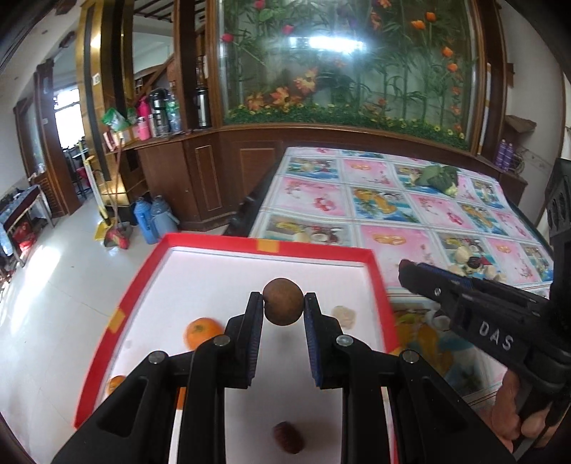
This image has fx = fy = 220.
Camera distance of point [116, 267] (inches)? 51.5in.
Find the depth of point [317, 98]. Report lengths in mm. 1130mm.
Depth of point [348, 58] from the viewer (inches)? 36.4in.
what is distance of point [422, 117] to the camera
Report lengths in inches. 41.8in.
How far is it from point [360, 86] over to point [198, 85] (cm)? 107.9cm.
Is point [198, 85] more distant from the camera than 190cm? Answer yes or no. No.
